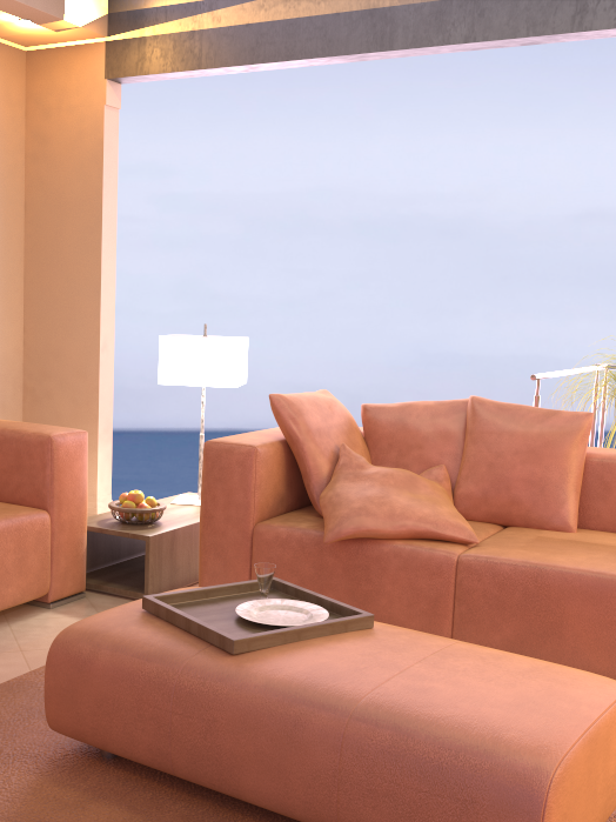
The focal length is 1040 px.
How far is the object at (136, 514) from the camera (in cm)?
424.0
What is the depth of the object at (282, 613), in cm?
267.5
